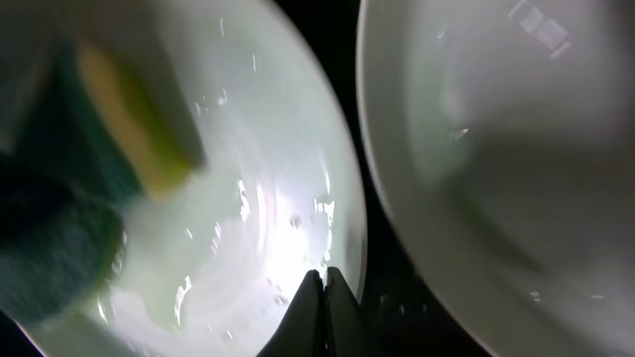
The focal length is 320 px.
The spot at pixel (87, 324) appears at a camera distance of 156 millimeters.
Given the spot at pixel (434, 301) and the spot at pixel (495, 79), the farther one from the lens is the spot at pixel (434, 301).
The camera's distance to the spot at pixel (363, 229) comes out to 106 millimeters.
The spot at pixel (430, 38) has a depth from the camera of 92 millimeters.
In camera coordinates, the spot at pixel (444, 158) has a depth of 98 millimeters.
